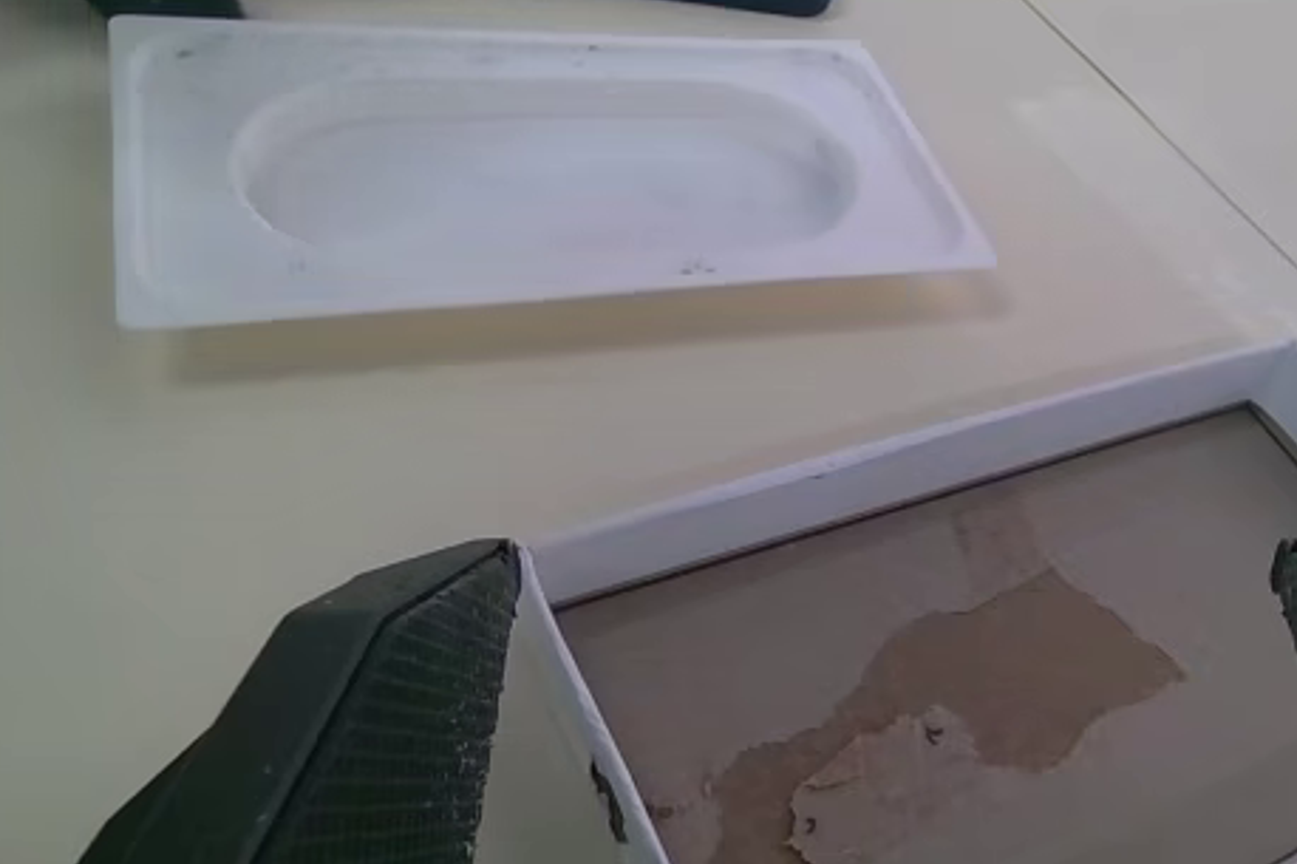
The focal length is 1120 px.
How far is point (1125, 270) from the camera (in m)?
0.296
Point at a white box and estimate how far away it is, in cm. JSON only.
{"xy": [749, 514], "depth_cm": 20.3}
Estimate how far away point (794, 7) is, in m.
0.331
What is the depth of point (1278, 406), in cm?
27.0
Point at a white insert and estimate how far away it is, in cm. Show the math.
Pixel: (310, 168)
Edge pixels: (117, 171), (938, 171)
Apparent size = 938 − 117 = 821 px
Physical size ≈ 18.4 cm
Distance from the camera = focal length × physical size ÷ apparent size = 1120 × 18.4 ÷ 821 = 25.1 cm
